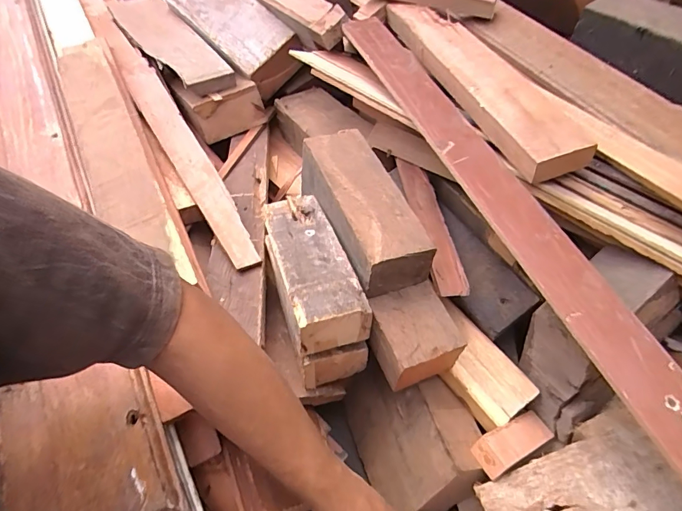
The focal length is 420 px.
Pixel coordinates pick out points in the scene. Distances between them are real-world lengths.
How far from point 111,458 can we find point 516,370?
0.420 metres

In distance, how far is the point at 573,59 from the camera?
1.925 feet

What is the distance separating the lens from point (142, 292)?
0.822 feet

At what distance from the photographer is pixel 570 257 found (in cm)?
40.0

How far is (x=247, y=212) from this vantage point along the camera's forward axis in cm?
58.3

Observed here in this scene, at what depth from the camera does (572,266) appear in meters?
0.392

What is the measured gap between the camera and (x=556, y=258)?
398 millimetres

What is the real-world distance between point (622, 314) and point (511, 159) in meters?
0.204

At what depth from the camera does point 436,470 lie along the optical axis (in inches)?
16.57

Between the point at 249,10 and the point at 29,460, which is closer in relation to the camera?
the point at 29,460

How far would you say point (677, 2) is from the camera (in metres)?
0.592

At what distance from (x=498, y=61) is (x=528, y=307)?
1.098ft

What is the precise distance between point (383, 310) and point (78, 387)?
294 mm

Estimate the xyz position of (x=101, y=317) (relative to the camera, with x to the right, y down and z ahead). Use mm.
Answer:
(-134, 35, 236)

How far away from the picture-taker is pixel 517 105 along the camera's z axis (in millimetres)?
489

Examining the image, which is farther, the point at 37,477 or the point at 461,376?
the point at 461,376

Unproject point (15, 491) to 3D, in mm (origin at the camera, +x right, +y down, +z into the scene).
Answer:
(-257, 187, 336)

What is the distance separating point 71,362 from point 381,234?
29.0cm

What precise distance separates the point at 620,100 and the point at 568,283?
1.013 ft

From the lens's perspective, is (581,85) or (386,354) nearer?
(386,354)

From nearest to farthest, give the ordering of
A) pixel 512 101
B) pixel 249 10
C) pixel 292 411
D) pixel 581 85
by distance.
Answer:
pixel 292 411, pixel 512 101, pixel 581 85, pixel 249 10

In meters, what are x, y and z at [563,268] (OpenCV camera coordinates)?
(0.213, 0.013, 0.389)

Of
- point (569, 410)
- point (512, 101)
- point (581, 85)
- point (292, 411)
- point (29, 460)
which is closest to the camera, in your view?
point (292, 411)
